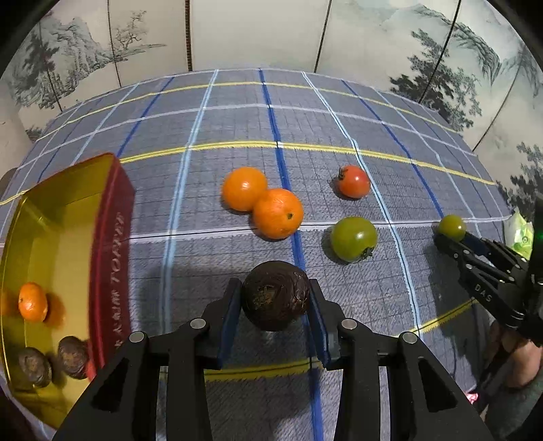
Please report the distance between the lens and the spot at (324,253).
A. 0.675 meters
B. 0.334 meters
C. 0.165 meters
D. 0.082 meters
C

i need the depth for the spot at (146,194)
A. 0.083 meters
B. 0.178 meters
B

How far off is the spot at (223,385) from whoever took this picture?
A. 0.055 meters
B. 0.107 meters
B

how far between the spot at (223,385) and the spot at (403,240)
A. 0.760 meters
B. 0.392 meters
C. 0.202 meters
C

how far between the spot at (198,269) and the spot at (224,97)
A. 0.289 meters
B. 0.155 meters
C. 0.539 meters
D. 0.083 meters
A

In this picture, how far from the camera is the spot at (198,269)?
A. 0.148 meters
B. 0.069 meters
A

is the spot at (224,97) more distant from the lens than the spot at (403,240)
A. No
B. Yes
B

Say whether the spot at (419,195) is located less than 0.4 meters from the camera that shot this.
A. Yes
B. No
A

